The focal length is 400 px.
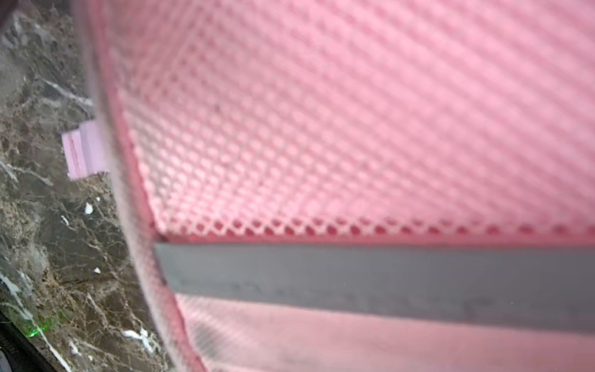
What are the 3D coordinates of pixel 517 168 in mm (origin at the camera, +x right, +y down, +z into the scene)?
(24, -1, 46)

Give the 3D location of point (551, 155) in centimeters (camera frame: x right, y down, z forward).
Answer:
(2.7, -0.3, 4.6)

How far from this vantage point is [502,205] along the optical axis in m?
0.047

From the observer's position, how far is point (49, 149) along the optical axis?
0.249 meters

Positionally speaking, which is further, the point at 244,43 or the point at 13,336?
the point at 13,336

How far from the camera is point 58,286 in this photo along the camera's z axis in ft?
0.849

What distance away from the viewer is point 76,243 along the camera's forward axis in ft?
0.807

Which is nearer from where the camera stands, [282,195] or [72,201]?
[282,195]

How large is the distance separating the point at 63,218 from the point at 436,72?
26.5 cm

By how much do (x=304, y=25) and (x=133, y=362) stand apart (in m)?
0.245

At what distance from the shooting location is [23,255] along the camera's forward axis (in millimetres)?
273

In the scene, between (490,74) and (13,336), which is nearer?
(490,74)

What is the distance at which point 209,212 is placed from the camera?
0.055 m

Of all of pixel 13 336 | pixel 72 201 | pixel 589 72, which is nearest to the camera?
pixel 589 72

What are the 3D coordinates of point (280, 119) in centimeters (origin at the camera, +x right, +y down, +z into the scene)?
(-0.2, -0.7, 5.2)

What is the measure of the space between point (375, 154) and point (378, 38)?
0.012 meters

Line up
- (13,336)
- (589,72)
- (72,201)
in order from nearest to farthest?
(589,72)
(72,201)
(13,336)

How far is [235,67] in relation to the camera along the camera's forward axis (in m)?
0.053

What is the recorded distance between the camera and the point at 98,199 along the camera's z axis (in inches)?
9.21

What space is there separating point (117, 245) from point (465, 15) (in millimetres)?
229

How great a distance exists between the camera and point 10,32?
253mm

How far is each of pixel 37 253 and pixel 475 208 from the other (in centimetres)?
30.3
